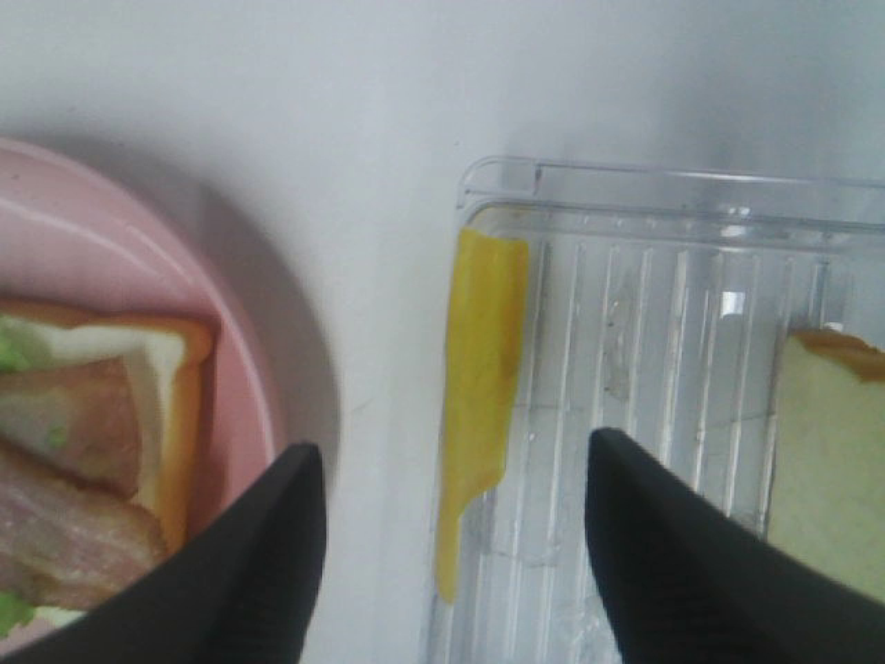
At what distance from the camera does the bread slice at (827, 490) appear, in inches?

Around 7.5in.

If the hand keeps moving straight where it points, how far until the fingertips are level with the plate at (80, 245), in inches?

5.1in in the pointing direction.

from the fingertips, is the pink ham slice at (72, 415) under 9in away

Yes

